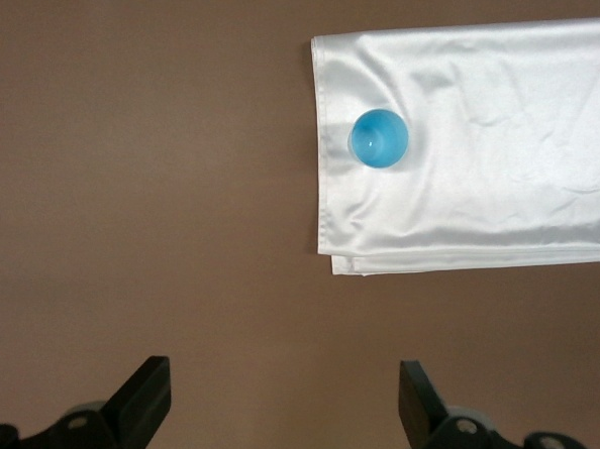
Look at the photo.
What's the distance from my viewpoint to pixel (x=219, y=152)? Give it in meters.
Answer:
The camera is 0.588m from pixel (x=219, y=152).
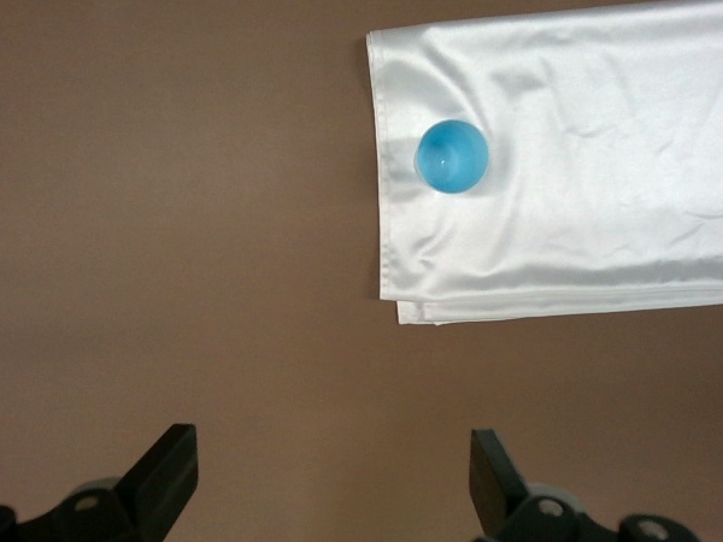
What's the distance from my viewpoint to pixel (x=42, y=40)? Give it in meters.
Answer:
The camera is 0.553m from pixel (x=42, y=40).
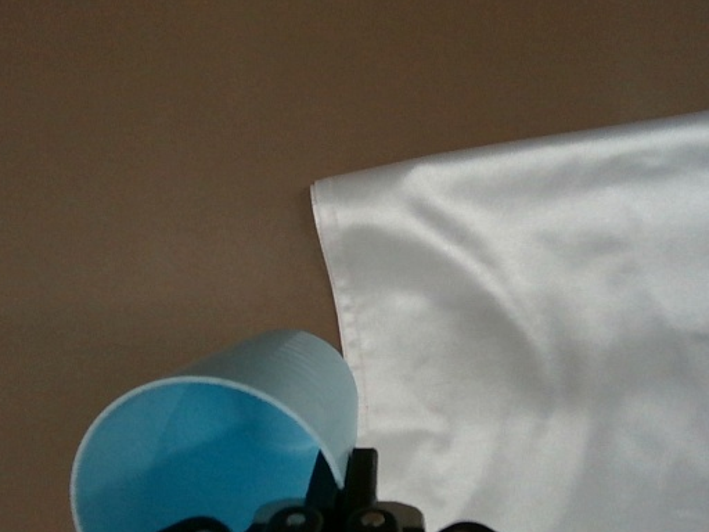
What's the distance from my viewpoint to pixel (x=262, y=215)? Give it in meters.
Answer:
The camera is 0.385m from pixel (x=262, y=215).
